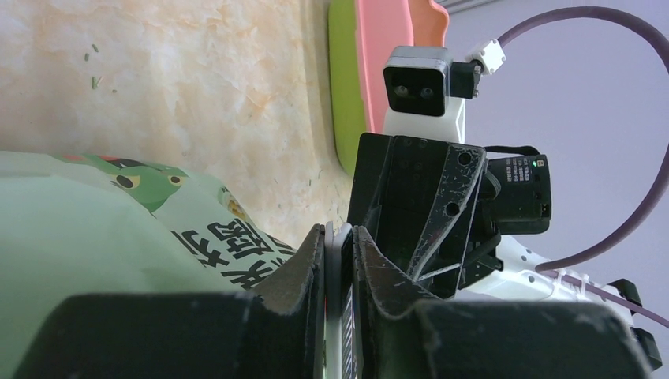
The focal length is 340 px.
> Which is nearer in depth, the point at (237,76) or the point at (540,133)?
point at (237,76)
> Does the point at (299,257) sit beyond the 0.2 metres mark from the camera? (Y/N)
N
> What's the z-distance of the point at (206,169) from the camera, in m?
0.323
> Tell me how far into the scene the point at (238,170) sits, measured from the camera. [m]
0.361
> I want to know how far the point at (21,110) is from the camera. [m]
0.204
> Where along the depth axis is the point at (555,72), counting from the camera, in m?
0.758
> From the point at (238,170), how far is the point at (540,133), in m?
0.726
